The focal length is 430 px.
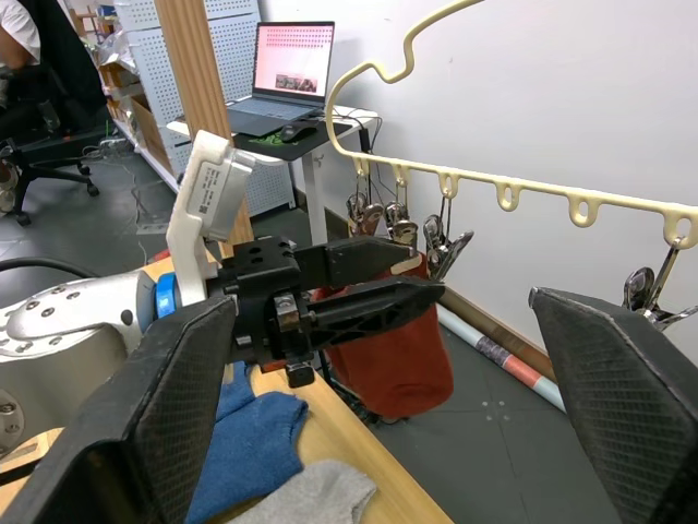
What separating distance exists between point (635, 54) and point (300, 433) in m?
0.842

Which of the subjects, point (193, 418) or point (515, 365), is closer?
point (193, 418)

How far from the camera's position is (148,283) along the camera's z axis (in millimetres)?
198

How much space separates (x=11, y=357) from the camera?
0.169 meters

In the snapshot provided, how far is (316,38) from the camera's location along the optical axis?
1.244 meters

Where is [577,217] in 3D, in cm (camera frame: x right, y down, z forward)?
(9.4, -1.8, 17.6)

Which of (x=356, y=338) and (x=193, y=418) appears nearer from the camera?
(x=193, y=418)

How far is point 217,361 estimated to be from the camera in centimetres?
8.9

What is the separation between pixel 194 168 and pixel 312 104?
121.4cm

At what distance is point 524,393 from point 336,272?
111.7cm

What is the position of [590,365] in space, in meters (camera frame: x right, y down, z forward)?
(0.047, 0.020, 0.082)

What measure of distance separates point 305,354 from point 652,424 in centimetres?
14.2

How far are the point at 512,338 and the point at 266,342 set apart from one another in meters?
1.167

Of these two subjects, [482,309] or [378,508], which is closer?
[378,508]

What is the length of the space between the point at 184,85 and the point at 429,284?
1.293ft

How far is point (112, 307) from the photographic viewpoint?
0.182 m

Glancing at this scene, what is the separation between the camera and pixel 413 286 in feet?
0.642

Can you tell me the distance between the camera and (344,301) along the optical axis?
197mm

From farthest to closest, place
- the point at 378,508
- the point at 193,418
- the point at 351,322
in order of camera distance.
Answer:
the point at 378,508 → the point at 351,322 → the point at 193,418

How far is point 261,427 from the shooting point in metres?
0.374

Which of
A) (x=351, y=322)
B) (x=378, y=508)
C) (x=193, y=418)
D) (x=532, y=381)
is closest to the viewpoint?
(x=193, y=418)

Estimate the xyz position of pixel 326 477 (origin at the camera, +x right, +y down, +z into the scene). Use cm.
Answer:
(-1.9, 17.5, 34.4)

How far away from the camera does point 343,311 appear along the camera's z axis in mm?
192
